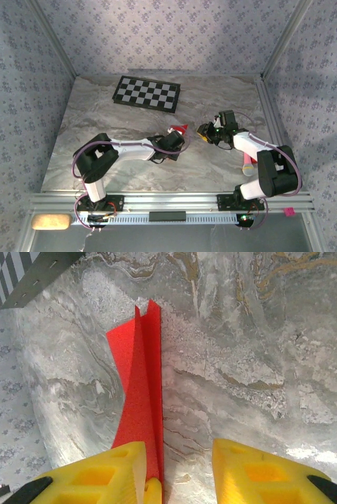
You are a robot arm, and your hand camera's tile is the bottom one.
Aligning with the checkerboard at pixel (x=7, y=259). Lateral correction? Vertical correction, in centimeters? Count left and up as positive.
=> [22.5, 6.3]
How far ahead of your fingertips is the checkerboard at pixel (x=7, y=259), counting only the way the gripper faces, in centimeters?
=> 27.0
